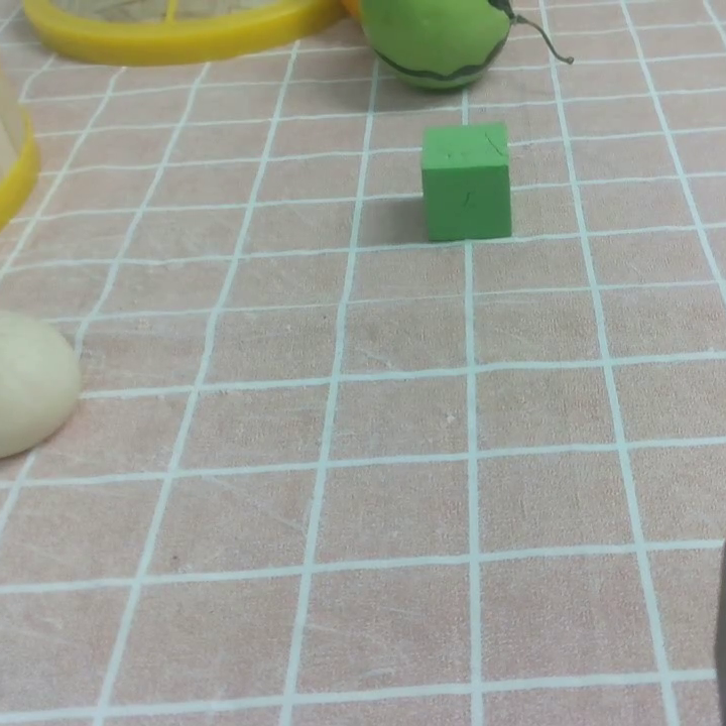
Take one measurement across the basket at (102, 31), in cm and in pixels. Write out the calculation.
Physical size ~ 16.2 cm
Opposite edges: (37, 33), (317, 33)
Apparent size = 317 - 37 = 280 px
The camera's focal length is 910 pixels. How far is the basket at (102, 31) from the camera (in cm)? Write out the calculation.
Distance = focal length * physical size / apparent size = 910 * 16.2 / 280 = 52.6 cm
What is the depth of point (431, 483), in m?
0.288
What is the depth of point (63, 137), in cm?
46.2
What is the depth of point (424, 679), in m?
0.241
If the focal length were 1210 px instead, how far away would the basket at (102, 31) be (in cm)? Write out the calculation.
Distance = focal length * physical size / apparent size = 1210 * 16.2 / 280 = 70.0 cm
